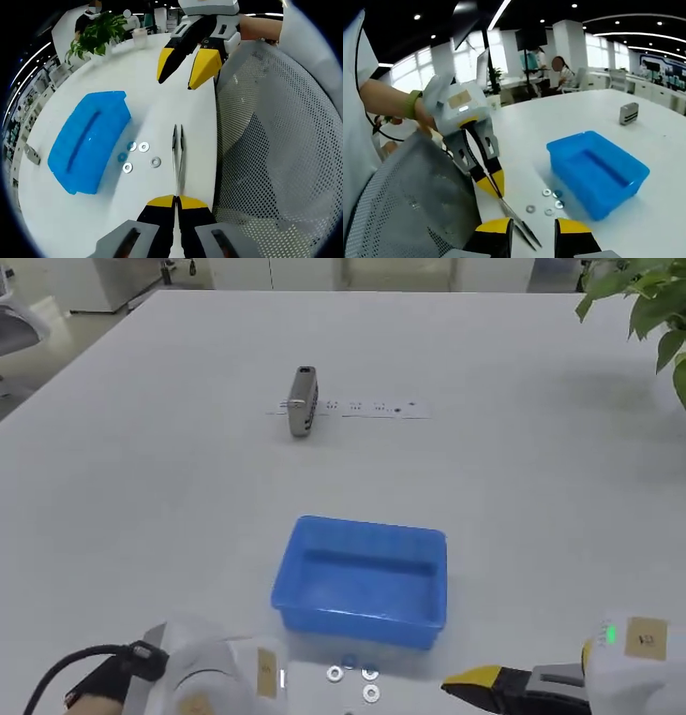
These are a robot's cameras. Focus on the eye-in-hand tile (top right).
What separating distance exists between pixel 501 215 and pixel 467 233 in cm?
6.6

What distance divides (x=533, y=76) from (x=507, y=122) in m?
1.91

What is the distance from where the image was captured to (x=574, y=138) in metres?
0.28

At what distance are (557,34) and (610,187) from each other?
14.928 ft

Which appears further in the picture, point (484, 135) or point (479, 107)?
point (484, 135)

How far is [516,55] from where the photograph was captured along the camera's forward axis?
4083 millimetres

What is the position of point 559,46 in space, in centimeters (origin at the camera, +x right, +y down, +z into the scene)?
(122.4, -250.7, 356.1)

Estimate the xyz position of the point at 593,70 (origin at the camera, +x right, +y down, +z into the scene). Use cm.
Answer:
(284.0, -234.8, 444.0)

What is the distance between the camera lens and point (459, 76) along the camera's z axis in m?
3.75

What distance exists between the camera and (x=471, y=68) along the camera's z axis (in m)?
3.80

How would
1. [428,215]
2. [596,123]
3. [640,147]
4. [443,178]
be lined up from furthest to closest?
[596,123] > [640,147] > [443,178] > [428,215]

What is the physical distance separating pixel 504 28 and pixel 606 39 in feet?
13.80

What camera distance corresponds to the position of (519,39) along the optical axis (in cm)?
178.5

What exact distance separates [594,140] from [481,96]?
9.57 inches

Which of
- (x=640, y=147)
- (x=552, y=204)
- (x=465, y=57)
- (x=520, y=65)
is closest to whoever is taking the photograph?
(x=552, y=204)

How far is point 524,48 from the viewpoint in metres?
1.73

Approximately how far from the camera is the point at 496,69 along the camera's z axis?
3103 mm

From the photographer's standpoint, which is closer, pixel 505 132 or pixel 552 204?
pixel 552 204

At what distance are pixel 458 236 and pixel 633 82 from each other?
312.7 centimetres

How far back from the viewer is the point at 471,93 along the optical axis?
0.519ft

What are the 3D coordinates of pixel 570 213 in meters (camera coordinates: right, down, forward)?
(0.081, 0.124, 0.171)

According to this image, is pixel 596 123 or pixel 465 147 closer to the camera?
pixel 465 147

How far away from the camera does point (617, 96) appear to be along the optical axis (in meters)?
0.76
